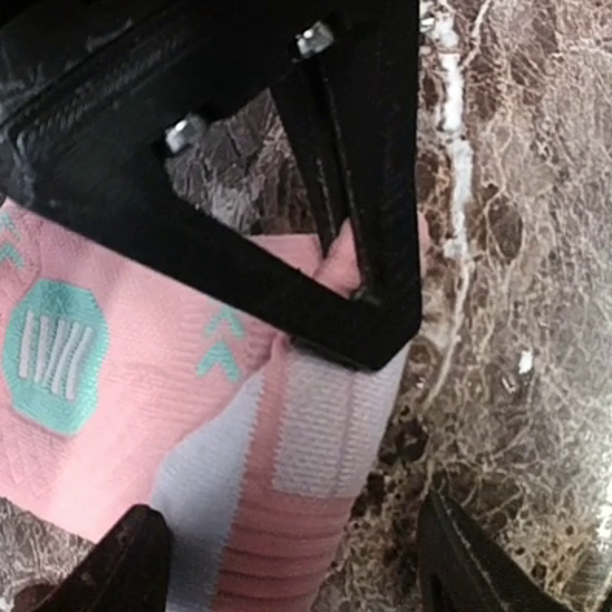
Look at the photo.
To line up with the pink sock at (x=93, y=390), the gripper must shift left.
